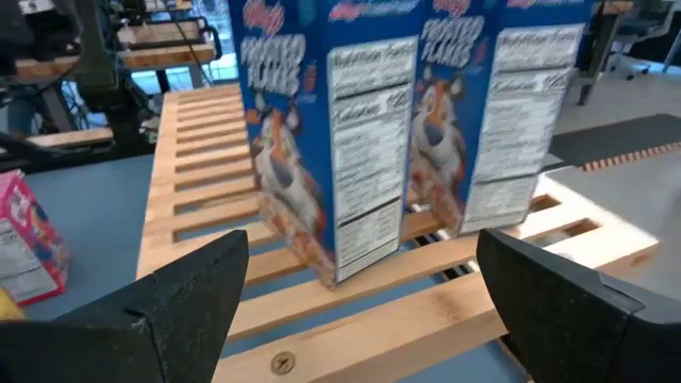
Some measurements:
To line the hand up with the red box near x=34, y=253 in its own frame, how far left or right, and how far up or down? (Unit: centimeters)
Move 31.4 centimeters left and 12.5 centimeters down.
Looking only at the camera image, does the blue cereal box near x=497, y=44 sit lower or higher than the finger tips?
In the camera image, the blue cereal box near x=497, y=44 appears higher than the finger tips.
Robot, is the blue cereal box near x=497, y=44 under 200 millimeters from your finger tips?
yes
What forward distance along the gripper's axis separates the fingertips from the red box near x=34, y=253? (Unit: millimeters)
Approximately 195 millimeters.
